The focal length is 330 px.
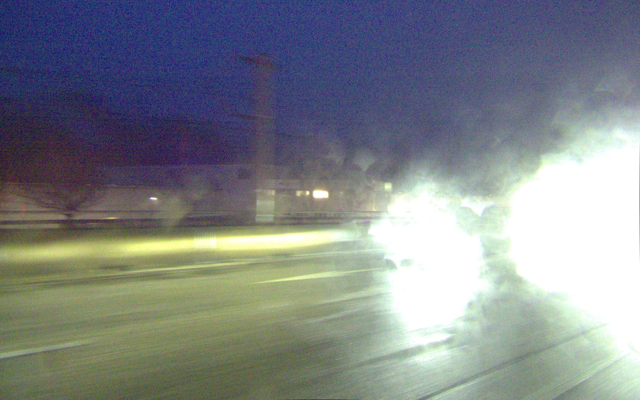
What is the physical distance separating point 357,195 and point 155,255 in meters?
50.0

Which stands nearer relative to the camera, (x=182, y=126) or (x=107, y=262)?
(x=107, y=262)

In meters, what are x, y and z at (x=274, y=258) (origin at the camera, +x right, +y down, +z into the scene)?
(-1.18, 1.33, 8.07)

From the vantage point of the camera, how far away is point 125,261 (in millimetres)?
6532

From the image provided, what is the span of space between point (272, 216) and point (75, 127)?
2774cm

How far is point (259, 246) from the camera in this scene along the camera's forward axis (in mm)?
7998

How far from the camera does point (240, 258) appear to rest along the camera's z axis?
25.1 feet

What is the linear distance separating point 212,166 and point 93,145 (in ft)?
152

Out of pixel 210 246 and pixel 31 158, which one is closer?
pixel 210 246

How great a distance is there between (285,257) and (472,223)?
4.75 m

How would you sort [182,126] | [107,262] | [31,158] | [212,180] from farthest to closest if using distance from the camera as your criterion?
[212,180]
[31,158]
[182,126]
[107,262]

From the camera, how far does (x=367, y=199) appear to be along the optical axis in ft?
181

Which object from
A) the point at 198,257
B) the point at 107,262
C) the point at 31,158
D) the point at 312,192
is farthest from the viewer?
the point at 312,192

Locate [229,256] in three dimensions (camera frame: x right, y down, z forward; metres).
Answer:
(-2.14, 1.20, 7.53)

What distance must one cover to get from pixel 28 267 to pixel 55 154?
1043 inches

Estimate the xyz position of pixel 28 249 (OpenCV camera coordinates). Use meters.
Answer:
(-5.22, 0.81, 5.83)

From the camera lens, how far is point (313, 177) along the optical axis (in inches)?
2368

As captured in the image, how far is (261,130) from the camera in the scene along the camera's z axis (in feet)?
27.7

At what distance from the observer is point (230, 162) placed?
7079 cm

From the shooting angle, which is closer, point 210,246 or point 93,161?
point 210,246

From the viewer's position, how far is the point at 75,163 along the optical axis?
28787mm

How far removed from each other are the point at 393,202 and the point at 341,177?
1216 centimetres

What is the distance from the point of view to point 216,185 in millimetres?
72848
